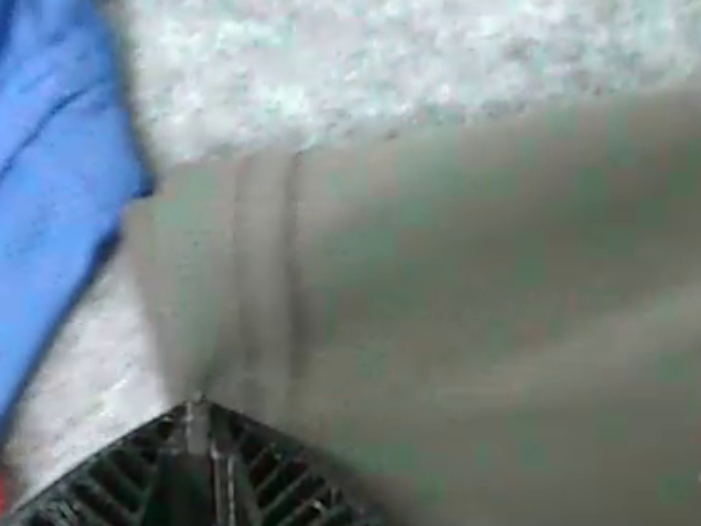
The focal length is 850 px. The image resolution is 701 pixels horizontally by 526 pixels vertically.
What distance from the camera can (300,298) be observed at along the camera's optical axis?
111 millimetres

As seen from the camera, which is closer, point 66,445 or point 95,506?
point 95,506

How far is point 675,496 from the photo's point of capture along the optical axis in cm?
11.3

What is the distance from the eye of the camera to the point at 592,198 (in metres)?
0.108

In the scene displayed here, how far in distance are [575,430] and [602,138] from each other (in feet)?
0.120

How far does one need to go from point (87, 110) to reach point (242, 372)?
0.131 feet

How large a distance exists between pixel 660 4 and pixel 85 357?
8.9cm

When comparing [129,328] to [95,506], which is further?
[129,328]

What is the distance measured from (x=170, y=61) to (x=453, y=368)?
0.056m

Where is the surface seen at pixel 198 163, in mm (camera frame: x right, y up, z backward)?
(-21, 14, -115)

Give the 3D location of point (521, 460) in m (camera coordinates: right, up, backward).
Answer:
(0.022, -0.026, -0.114)

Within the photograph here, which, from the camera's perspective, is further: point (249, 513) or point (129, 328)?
point (129, 328)

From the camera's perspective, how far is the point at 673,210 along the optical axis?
0.108m

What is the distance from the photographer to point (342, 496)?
10.1 centimetres

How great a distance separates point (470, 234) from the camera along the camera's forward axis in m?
0.109

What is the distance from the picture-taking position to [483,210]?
109 millimetres

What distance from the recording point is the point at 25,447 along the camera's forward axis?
125mm

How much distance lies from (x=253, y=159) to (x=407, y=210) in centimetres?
2.1

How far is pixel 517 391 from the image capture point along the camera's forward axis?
0.113 m

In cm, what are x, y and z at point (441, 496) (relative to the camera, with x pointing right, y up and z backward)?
(1.2, -3.1, -11.7)
